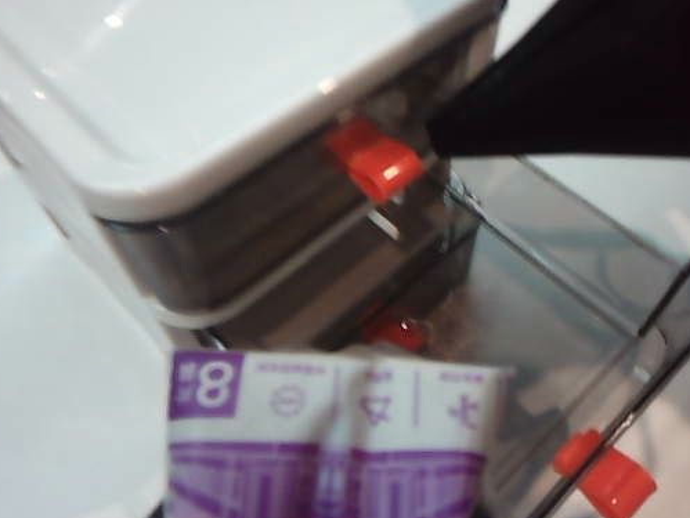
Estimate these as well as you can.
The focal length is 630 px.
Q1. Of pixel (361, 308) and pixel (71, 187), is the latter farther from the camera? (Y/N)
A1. N

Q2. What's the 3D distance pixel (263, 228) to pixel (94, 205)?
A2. From pixel (263, 228) to pixel (94, 205) it is 0.049 m.

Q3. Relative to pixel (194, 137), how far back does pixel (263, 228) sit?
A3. From the camera, pixel (263, 228) is more distant than pixel (194, 137) by 0.036 m.

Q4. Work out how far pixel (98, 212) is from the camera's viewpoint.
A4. The camera depth at pixel (98, 212) is 0.139 m.

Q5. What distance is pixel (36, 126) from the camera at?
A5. The camera is separated from pixel (36, 126) by 0.144 m.

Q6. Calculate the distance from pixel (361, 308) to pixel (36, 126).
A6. The 3D distance between pixel (361, 308) and pixel (36, 126) comes to 0.143 m.

